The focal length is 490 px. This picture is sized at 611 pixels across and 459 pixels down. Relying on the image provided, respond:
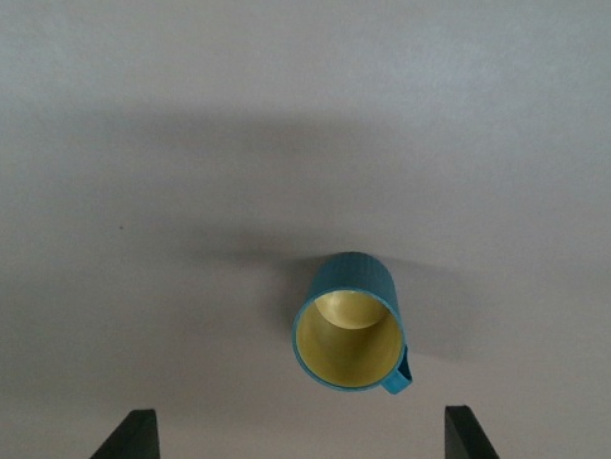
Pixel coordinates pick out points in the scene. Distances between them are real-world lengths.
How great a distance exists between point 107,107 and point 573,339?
456 millimetres

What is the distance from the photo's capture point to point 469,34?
37.1cm

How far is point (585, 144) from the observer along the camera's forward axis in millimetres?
378

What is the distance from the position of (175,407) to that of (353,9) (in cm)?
40.5

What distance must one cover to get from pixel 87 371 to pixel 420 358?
329 mm

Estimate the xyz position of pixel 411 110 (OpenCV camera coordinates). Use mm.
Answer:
(86, -96, 391)

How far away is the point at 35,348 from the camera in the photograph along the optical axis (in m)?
0.500

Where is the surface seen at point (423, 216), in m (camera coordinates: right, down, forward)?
(0.101, -0.011, 0.411)

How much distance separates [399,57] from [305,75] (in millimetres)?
77

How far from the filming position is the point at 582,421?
437 millimetres

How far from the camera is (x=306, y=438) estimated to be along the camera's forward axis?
0.482m

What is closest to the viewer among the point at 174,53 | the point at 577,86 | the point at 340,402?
the point at 577,86

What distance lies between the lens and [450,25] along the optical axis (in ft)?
1.219

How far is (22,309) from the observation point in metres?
0.490

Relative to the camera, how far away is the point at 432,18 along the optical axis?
1.221ft

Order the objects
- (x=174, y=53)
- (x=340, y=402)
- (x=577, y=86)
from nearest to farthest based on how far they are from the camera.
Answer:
(x=577, y=86) < (x=174, y=53) < (x=340, y=402)

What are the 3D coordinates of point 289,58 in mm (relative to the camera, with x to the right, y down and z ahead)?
(-13, -137, 395)

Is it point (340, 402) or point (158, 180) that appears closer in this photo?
point (158, 180)

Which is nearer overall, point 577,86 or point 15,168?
point 577,86

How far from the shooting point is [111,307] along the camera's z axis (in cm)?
47.6

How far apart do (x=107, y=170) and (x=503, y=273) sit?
359 millimetres

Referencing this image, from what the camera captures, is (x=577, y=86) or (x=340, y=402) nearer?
(x=577, y=86)

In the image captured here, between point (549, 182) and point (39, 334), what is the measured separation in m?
0.497
